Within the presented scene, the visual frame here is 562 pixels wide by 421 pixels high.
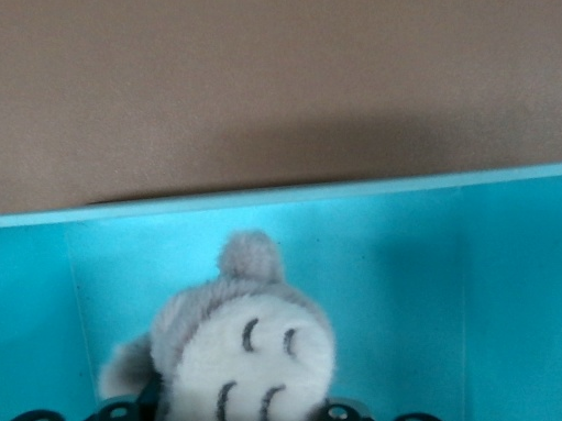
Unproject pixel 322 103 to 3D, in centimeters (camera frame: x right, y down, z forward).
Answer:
(2.2, -5.6, 22.7)

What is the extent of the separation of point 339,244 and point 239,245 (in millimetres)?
111

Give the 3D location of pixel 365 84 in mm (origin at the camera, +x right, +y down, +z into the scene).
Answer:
(44, -66, 226)

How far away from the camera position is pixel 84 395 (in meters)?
0.231

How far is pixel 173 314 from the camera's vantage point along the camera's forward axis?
121 millimetres

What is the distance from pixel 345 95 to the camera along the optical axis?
22.7 centimetres

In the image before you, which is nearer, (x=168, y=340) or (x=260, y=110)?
(x=168, y=340)

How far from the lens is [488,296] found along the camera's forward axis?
224 mm

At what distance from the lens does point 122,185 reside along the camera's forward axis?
22.8cm

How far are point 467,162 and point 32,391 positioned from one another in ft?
0.810

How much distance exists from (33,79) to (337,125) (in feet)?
0.526

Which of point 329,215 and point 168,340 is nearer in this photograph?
point 168,340

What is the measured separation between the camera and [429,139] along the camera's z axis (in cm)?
23.2

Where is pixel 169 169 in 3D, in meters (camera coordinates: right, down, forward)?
(-0.060, -0.022, 0.228)

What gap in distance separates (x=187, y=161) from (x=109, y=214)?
0.106 m

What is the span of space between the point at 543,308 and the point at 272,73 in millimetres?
168

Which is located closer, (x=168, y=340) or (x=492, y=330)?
(x=168, y=340)

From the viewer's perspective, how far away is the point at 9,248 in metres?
0.182

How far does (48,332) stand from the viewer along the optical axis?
205 mm

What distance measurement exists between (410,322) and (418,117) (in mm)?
115

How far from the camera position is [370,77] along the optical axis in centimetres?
22.6
